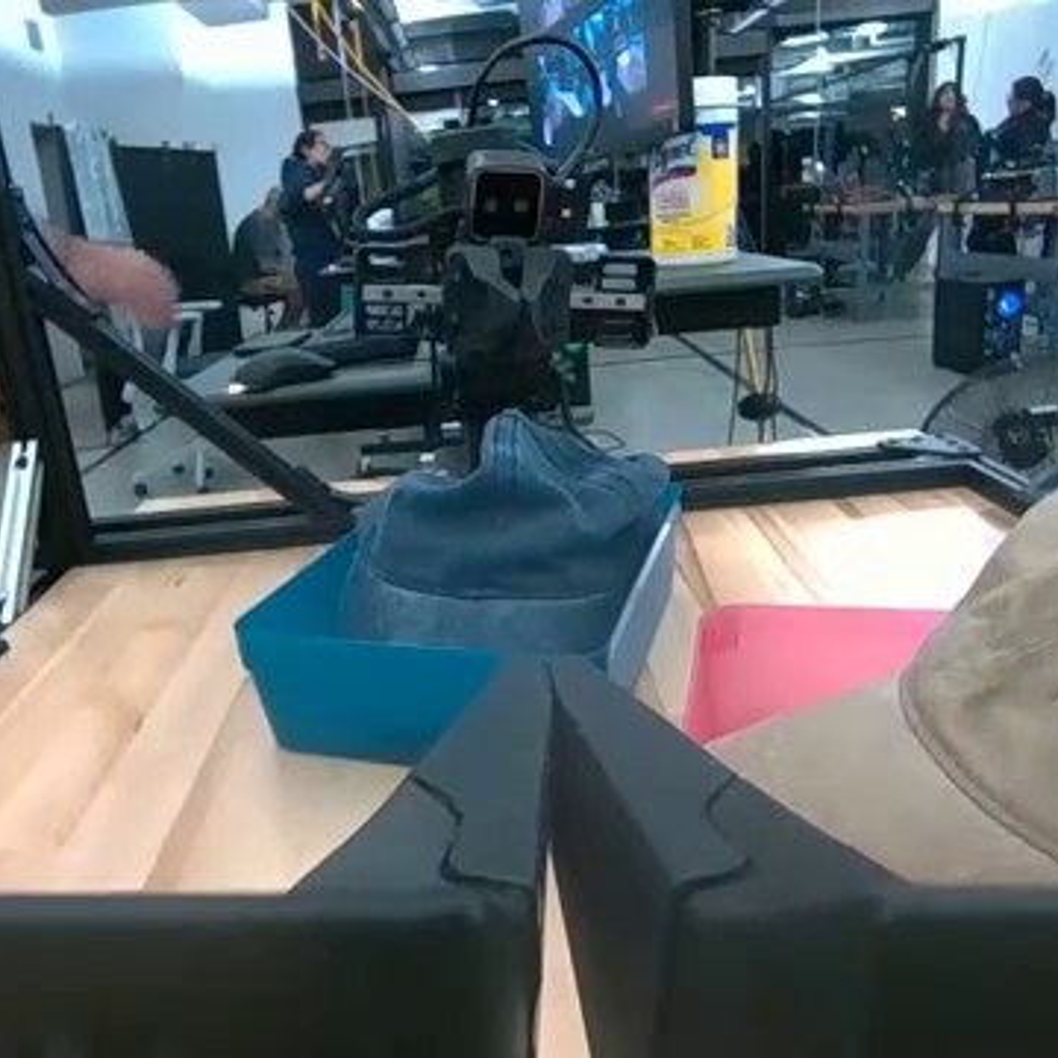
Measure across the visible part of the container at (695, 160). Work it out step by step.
Actual size ≈ 10.2 cm
Edge pixels: (650, 171), (736, 171)
Size in pixels = 736 - 650 = 86 px
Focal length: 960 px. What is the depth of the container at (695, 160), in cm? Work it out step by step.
Depth = focal length · actual size / size in pixels = 960 · 10.2 / 86 = 113.9 cm
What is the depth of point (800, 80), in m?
5.08
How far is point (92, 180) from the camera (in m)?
4.39
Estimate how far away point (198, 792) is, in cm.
45.4
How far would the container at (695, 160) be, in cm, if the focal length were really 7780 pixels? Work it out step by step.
Depth = focal length · actual size / size in pixels = 7780 · 10.2 / 86 = 922.7 cm
